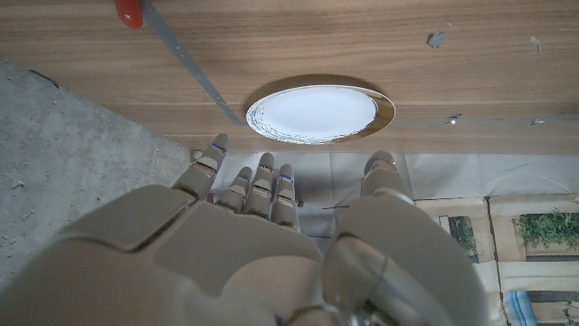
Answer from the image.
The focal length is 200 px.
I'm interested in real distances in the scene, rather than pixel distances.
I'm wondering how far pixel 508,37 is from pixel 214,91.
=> 352 millimetres
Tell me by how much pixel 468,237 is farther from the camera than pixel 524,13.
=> 445 millimetres
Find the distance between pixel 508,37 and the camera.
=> 199 millimetres
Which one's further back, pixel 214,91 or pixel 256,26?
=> pixel 214,91
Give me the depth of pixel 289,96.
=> 310 millimetres
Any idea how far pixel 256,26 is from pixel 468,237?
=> 786 millimetres
